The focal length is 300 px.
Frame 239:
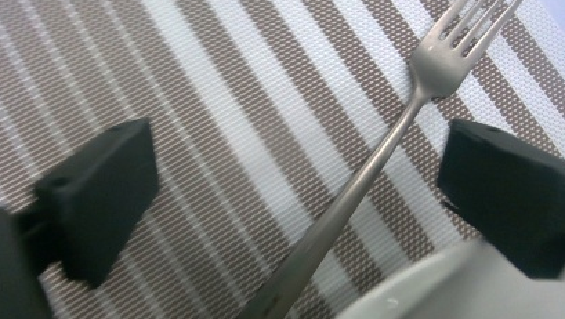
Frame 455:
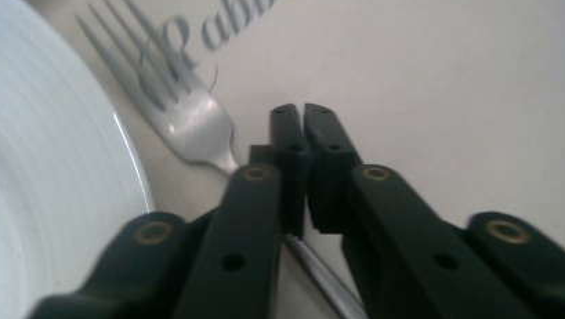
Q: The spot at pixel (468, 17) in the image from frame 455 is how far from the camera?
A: approx. 13.8 centimetres
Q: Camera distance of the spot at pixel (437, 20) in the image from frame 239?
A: approx. 12.9 centimetres
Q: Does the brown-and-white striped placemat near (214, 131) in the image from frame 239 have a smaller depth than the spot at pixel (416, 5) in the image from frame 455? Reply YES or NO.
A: YES
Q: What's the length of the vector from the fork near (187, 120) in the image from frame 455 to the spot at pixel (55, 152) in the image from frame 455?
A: approx. 4.3 centimetres
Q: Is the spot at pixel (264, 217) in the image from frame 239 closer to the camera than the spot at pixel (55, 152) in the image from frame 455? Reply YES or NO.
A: NO
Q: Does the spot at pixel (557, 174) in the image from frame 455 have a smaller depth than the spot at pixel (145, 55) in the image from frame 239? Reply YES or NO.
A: NO
